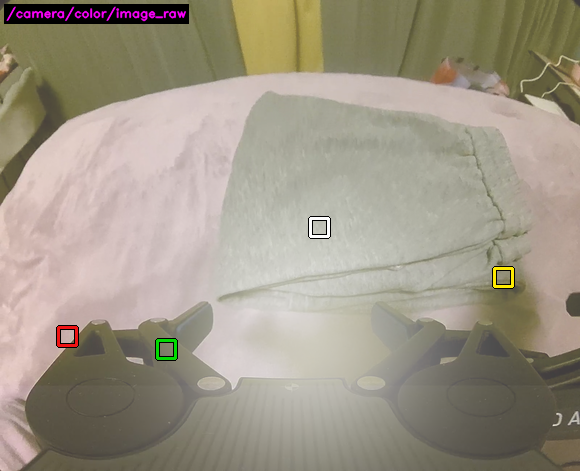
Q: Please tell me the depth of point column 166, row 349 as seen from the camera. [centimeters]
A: 7.5 centimetres.
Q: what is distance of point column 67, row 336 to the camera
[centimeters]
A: 23.3 centimetres.
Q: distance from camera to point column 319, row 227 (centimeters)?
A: 22.7 centimetres.
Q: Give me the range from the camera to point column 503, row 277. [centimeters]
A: 20.2 centimetres.
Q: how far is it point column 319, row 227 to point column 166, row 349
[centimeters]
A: 17.2 centimetres.
